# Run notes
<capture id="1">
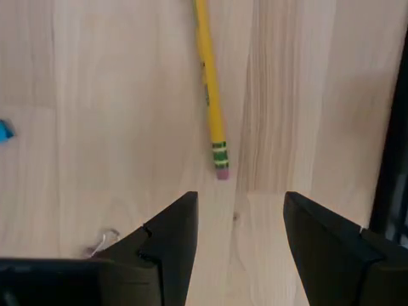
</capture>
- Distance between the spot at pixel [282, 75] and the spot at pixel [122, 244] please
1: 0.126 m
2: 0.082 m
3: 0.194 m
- 1
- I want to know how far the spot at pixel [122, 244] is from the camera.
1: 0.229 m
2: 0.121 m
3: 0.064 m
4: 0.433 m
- 3
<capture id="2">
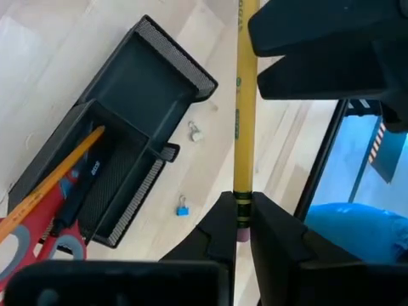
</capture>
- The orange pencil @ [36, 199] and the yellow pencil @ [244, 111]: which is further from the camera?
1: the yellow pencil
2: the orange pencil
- 2
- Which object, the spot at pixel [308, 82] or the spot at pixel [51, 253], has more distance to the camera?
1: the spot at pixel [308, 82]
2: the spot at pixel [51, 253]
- 2
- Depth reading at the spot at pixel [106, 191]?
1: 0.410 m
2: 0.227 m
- 2
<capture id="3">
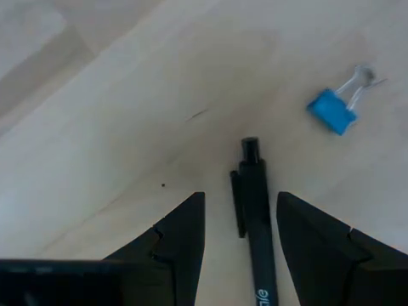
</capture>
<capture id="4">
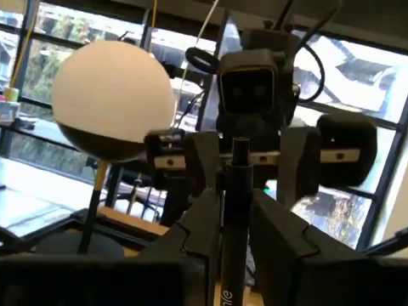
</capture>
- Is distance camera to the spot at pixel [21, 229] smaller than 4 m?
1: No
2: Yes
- 2
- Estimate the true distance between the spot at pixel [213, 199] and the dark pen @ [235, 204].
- 0.015 m.
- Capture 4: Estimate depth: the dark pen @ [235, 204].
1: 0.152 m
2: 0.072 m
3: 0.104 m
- 3
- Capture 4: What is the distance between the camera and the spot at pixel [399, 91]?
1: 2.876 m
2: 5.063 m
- 1
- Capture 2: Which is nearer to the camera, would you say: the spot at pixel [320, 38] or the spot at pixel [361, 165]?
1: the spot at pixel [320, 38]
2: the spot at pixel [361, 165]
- 1
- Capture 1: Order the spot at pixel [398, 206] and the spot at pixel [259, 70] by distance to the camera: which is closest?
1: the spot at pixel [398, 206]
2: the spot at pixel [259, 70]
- 2
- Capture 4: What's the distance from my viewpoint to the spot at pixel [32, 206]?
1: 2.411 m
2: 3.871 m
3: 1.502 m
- 1
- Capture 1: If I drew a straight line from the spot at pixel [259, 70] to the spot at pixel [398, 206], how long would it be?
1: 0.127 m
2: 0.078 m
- 1
